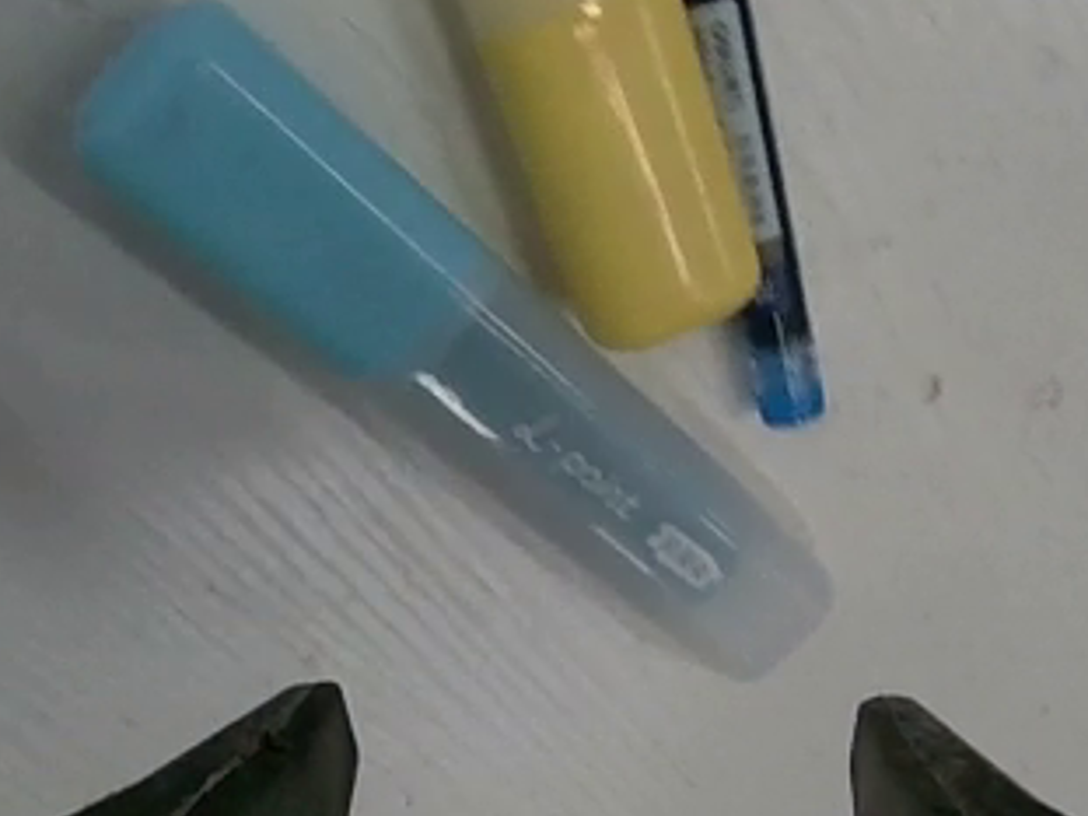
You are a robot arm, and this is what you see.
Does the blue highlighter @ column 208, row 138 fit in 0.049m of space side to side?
yep
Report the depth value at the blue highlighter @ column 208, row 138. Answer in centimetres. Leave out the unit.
14.4
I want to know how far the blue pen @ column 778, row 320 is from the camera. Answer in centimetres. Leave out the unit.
18.4
